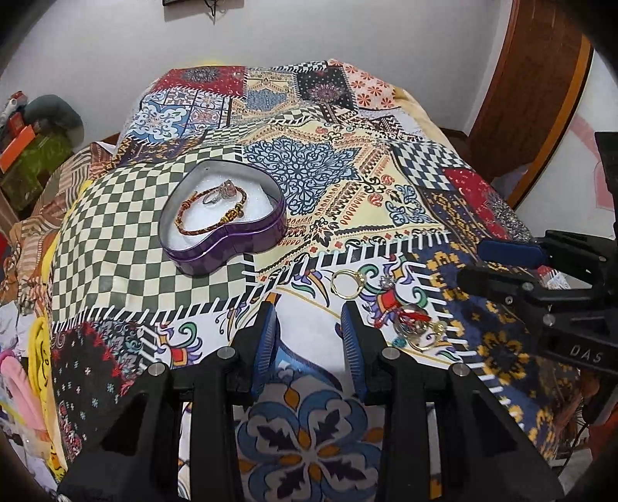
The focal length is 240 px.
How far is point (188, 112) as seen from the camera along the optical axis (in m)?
0.380

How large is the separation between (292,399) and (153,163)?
288mm

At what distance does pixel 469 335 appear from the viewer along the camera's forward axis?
11.8cm

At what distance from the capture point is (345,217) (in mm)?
170

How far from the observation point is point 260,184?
18.7 cm

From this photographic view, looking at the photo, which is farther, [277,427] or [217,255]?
[217,255]

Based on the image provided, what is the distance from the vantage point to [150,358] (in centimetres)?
12.2

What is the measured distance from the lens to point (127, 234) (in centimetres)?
17.4

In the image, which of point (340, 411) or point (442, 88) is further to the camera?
point (442, 88)

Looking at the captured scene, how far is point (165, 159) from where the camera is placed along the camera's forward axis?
0.813 ft

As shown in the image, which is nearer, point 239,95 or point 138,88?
point 239,95

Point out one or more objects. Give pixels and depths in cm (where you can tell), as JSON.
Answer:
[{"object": "gold ring", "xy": [347, 283]}, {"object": "red-gold braided bracelet", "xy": [208, 224]}, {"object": "wooden door", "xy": [532, 78]}, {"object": "purple heart-shaped tin", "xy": [228, 247], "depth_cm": 16.6}, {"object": "silver ring", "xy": [218, 195]}, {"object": "patchwork bedspread", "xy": [347, 162], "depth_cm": 22.9}]

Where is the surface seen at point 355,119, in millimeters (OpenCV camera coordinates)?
(88, -244, 393)

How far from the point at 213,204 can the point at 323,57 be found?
1.395 m

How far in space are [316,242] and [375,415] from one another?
0.111 m

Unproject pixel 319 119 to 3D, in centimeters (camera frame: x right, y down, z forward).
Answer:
(1.5, -19.9, 32.5)

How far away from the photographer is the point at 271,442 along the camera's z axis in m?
0.080

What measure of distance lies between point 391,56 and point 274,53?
74.4cm
